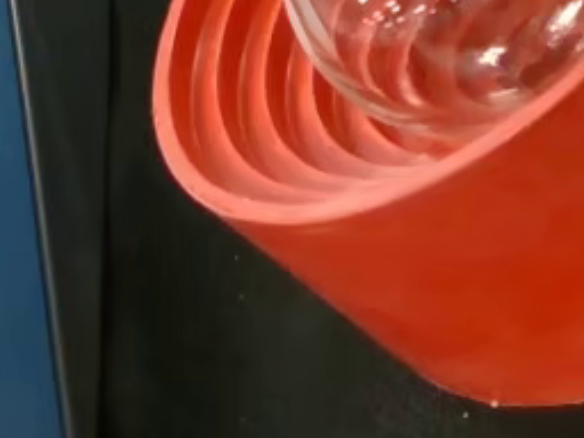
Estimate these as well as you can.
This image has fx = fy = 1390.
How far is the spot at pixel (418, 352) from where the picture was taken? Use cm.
Estimated at 19 cm.

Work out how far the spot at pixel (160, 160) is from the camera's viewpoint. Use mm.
Roughly 279 mm from the viewpoint.

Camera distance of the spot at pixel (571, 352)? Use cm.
17 cm.

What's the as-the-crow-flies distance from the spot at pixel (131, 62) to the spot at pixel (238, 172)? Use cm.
My estimate is 13 cm.

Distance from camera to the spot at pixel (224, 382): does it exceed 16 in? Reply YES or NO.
NO

